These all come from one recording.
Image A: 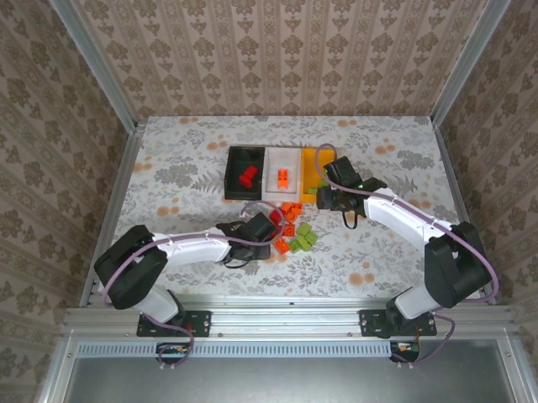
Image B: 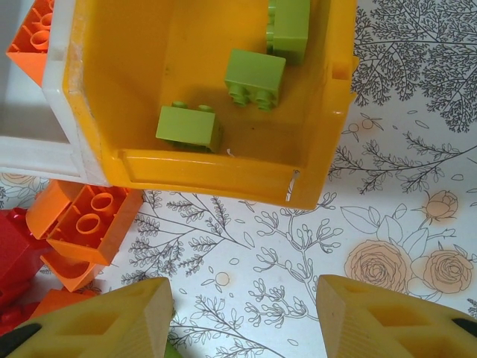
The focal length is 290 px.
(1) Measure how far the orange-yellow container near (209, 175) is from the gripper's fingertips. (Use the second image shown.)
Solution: It's 7 cm.
